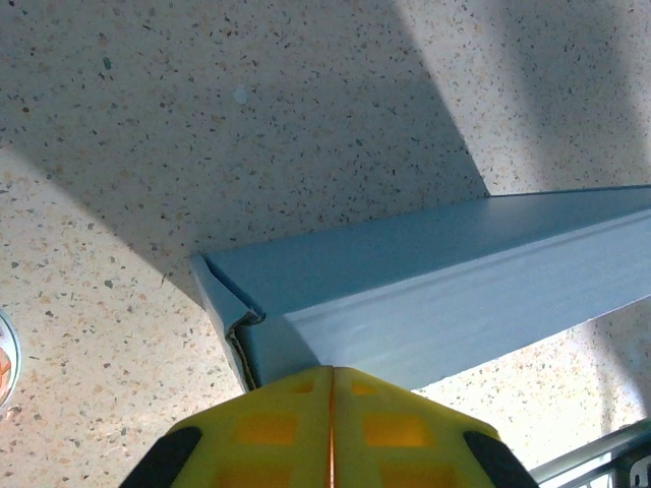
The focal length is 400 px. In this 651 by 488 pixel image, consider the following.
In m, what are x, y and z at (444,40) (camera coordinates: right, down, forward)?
(0.078, -0.133, 0.258)

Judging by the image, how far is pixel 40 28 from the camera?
176 millimetres

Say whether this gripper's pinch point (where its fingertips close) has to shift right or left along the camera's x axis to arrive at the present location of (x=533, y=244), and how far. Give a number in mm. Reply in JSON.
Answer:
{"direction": "right", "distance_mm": 61}

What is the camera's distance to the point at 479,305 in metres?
0.114

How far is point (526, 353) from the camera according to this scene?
0.976 feet

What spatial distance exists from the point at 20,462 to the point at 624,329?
1.415 ft

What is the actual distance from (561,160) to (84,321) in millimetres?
335

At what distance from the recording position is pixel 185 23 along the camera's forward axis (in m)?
0.199

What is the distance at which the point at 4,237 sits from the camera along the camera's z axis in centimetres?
17.5

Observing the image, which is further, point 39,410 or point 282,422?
point 39,410

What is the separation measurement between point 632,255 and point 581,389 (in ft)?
0.776

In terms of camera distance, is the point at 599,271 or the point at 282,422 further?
the point at 599,271

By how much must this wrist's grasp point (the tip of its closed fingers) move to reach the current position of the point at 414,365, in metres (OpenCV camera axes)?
(0.023, -0.001, 0.016)

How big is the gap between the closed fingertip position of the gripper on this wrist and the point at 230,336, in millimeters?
27

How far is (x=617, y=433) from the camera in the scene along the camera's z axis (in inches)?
13.53

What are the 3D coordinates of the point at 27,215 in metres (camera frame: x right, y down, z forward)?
(-0.135, -0.013, 0.178)

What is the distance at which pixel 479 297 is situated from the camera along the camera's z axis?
0.113 metres

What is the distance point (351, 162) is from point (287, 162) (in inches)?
1.57

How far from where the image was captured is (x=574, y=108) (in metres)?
0.306

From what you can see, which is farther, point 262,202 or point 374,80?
point 374,80

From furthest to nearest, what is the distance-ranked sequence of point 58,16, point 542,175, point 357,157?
1. point 542,175
2. point 357,157
3. point 58,16

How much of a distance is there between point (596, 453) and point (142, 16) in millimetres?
455

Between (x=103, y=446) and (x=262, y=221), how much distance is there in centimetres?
13.8

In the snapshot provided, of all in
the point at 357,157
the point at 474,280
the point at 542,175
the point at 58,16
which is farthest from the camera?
the point at 542,175

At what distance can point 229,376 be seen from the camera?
215 millimetres

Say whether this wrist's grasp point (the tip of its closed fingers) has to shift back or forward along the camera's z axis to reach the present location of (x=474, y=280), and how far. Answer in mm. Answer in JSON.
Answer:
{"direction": "forward", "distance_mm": 18}

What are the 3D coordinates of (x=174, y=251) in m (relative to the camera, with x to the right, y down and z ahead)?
(-0.077, 0.004, 0.202)
